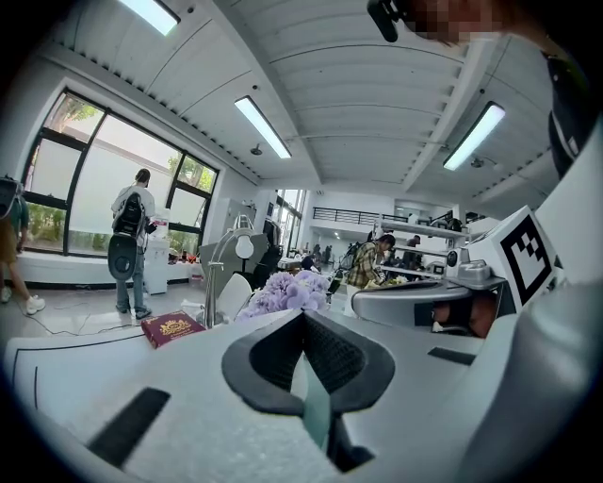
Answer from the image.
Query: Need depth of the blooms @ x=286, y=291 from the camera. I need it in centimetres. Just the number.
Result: 20.6
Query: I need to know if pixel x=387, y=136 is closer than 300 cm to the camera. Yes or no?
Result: Yes.
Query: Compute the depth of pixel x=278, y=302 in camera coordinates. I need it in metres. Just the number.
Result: 0.195
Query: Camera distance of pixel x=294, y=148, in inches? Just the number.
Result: 94.0
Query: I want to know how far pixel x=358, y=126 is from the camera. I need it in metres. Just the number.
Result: 1.614
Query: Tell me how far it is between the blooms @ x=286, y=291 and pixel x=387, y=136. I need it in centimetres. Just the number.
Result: 237.8
